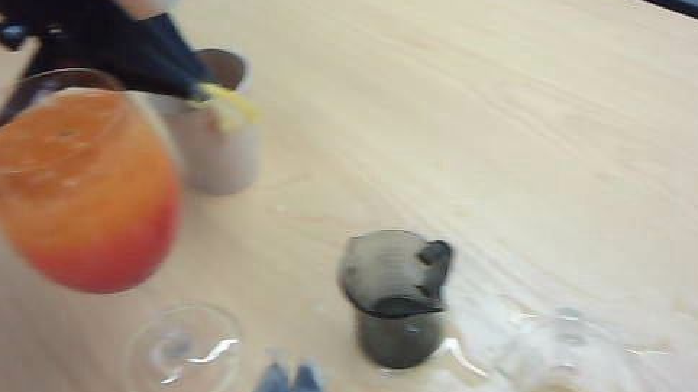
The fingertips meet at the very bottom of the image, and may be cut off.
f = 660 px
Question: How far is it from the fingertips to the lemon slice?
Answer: It's 14.5 inches.

